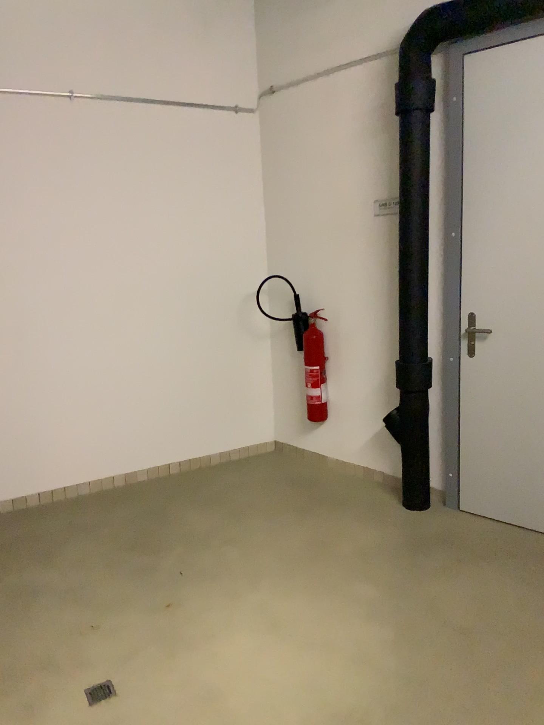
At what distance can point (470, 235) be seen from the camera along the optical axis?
9.84ft

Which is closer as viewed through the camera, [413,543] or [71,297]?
[413,543]

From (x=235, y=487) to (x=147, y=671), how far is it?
64.4 inches

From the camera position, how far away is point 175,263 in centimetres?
389

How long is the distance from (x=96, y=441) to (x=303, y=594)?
5.90ft

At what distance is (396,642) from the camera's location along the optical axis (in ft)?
7.34

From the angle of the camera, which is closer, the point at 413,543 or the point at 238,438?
the point at 413,543

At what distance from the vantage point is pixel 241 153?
4020 millimetres

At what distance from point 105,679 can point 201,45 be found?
350 cm

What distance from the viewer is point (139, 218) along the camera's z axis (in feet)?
12.2

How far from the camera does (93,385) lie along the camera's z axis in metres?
3.73

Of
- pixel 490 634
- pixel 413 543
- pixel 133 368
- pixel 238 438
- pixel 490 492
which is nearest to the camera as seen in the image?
pixel 490 634

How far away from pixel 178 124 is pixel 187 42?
19.5 inches

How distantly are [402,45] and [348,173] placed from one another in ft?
2.46

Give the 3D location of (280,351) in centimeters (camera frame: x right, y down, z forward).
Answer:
(7, -2, 425)

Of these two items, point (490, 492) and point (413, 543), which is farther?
point (490, 492)

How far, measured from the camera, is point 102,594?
104 inches

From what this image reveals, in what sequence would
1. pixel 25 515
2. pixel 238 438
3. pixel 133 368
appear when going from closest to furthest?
pixel 25 515
pixel 133 368
pixel 238 438

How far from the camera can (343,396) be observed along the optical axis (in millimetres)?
3840

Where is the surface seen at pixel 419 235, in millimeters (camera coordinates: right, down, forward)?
(744, -598, 3014)

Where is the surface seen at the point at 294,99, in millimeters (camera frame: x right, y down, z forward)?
(149, -1601, 3771)

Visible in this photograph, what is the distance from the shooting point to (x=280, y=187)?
3.97 metres

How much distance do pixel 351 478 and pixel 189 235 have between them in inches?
73.6
